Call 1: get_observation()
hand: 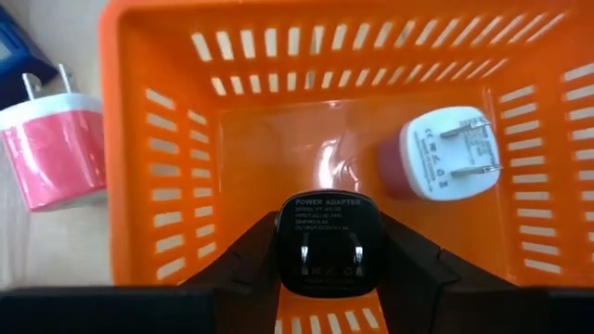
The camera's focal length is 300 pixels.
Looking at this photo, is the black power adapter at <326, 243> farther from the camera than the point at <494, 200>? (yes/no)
No
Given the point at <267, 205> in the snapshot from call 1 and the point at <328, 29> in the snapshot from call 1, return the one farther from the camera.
The point at <267, 205> in the snapshot from call 1 is the more distant one.
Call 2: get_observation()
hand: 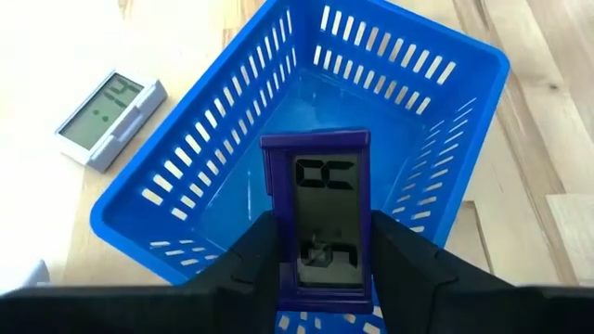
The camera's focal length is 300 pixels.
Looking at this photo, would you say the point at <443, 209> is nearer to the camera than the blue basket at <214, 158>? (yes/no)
Yes
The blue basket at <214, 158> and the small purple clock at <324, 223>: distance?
Just about 0.082 metres.
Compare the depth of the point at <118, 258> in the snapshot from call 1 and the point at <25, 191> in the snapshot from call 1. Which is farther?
The point at <25, 191> in the snapshot from call 1 is more distant.
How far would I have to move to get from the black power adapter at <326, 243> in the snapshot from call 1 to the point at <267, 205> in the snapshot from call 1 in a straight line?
Roughly 0.050 metres.
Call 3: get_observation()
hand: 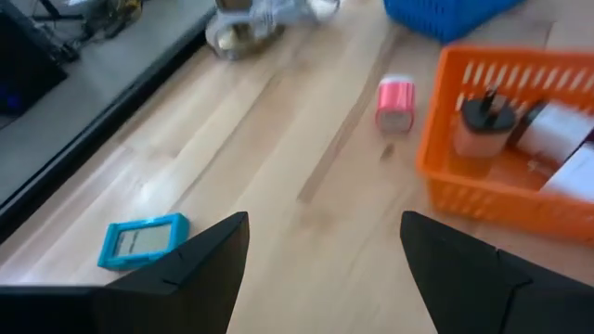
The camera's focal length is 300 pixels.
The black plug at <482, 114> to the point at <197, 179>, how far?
My estimate is 0.225 metres.
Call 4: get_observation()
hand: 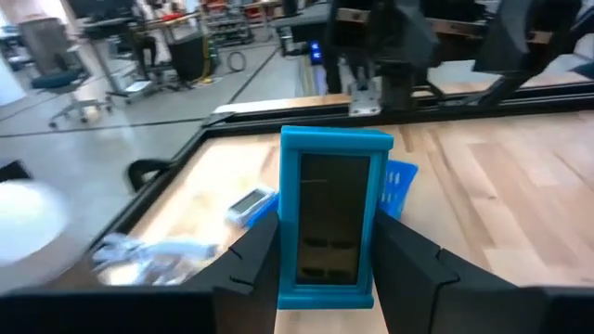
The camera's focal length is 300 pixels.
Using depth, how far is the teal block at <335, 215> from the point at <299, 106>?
Somewhere around 0.561 metres.
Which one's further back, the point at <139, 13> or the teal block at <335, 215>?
The point at <139, 13> sits farther back.
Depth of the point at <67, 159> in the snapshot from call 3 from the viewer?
Its depth is about 0.301 metres.
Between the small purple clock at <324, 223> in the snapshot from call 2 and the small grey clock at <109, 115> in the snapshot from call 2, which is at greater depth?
The small grey clock sits farther back.
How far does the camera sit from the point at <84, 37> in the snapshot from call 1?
0.126 metres.
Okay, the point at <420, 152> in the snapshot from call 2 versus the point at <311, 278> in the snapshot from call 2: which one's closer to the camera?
The point at <311, 278> in the snapshot from call 2.
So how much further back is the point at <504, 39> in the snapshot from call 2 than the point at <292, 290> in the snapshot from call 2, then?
It's 0.118 metres farther away.
